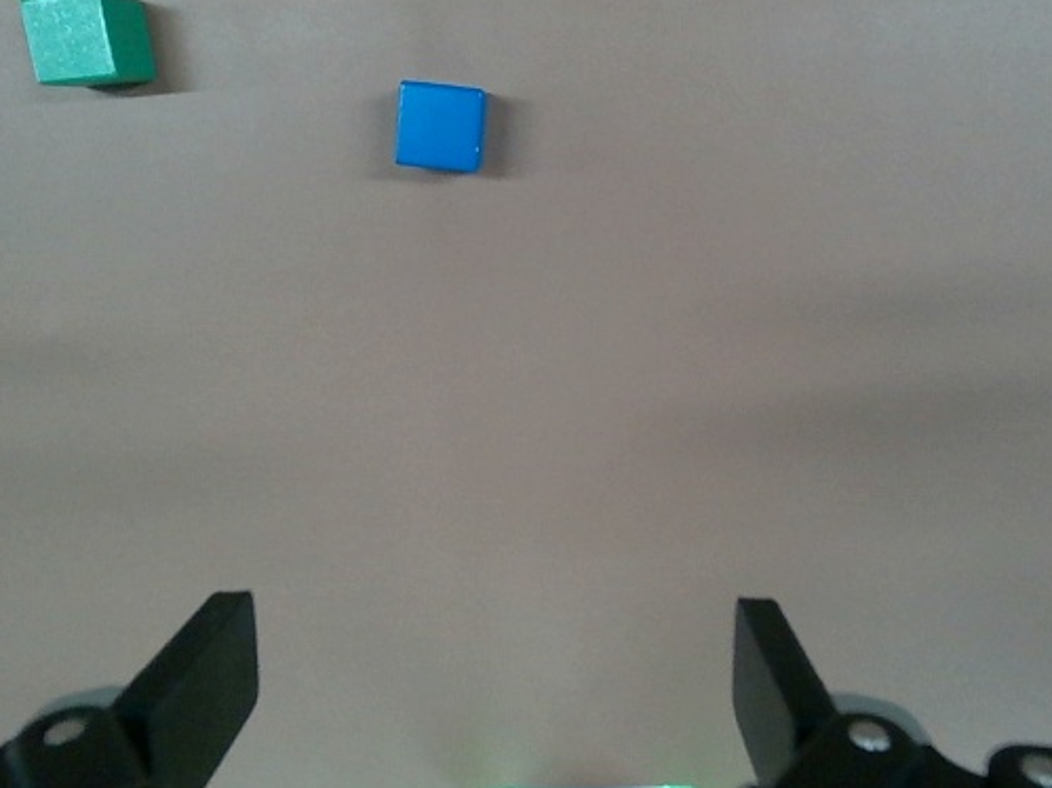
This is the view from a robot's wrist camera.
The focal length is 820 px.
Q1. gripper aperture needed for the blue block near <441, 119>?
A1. about 5.0 centimetres

